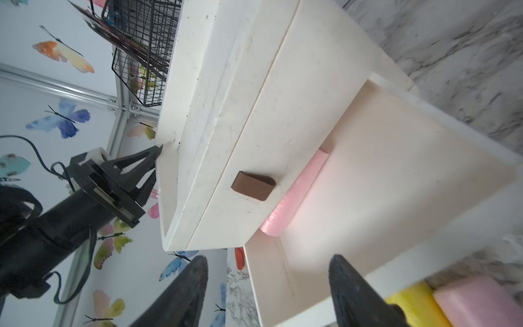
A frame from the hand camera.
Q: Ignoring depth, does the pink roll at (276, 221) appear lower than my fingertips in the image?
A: nope
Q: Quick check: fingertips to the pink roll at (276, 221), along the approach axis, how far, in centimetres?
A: 12.7 cm
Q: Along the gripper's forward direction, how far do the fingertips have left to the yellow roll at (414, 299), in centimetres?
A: 4.6 cm
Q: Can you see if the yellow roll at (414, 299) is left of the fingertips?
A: nope
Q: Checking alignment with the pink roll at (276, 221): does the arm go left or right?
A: right
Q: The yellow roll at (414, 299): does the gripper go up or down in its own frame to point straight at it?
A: down
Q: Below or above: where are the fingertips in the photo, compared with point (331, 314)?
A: above
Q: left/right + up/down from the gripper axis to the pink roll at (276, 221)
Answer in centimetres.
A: 1.8 cm to the right / 9.0 cm down
